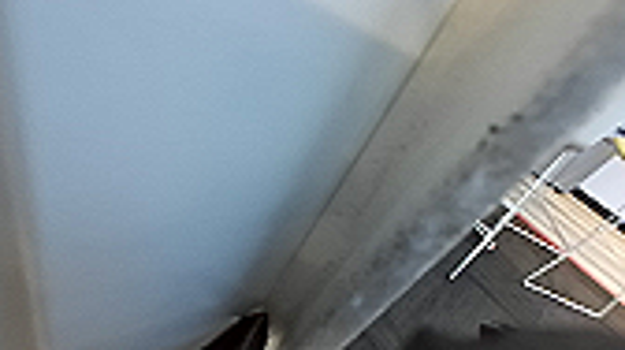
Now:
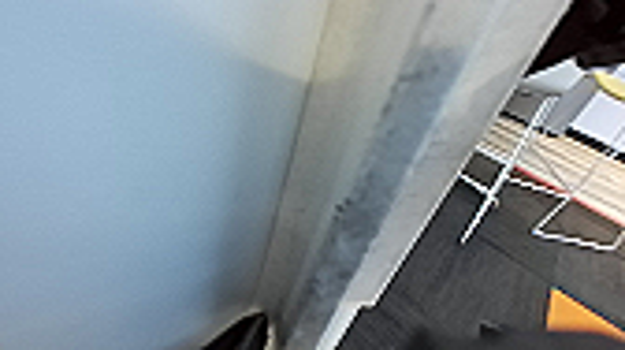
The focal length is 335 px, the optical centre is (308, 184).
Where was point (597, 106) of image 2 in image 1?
[609, 171]
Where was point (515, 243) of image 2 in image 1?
[504, 290]
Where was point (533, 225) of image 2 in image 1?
[525, 275]
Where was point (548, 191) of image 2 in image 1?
[547, 246]
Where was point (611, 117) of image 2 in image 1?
[621, 186]
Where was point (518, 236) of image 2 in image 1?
[509, 283]
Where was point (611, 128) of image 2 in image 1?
[620, 196]
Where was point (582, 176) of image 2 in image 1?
[581, 238]
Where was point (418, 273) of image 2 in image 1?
[403, 299]
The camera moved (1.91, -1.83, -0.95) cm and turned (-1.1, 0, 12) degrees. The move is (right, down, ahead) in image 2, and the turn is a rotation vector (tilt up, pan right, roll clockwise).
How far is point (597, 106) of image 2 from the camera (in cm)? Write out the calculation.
Same point in image 1: (609, 171)
Lens distortion: small
With the camera's turn undone = (609, 171) rotated by (1.1, 0, -12) degrees = (600, 102)
Shift in y = 102 - 106 = -4 px, too small to triangulate
Depth by eye ≈ 297.0 cm
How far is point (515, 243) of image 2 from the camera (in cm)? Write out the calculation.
Same point in image 1: (504, 290)
Lens distortion: small
With the camera's turn undone = (504, 290) rotated by (1.1, 0, -12) degrees = (520, 240)
Shift in x = 520 - 515 = 5 px, too small to triangulate
Depth by eye ≈ 174.3 cm
